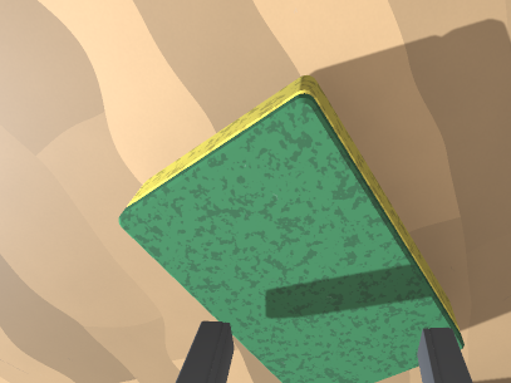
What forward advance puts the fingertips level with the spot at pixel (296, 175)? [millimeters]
12 millimeters

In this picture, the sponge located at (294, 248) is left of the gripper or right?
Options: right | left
left

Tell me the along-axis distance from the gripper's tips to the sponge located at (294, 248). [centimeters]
1.1 centimeters

